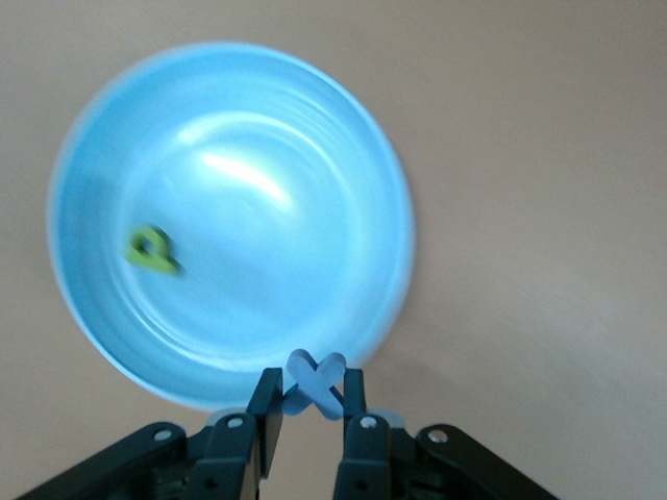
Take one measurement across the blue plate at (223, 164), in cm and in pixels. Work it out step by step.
True size: about 19.8 cm
Opposite edges: (57, 279), (397, 162)
Size in pixels = sqrt((397 - 57)^2 + (279 - 162)^2) = 360 px
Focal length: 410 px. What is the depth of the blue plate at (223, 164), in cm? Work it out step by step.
Distance = focal length * true size / size in pixels = 410 * 19.8 / 360 = 22.6 cm
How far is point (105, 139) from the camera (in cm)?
22.7
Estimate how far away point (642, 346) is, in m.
0.235
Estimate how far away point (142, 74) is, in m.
0.218
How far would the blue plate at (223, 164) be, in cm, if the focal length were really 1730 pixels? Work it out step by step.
Distance = focal length * true size / size in pixels = 1730 * 19.8 / 360 = 95.2 cm
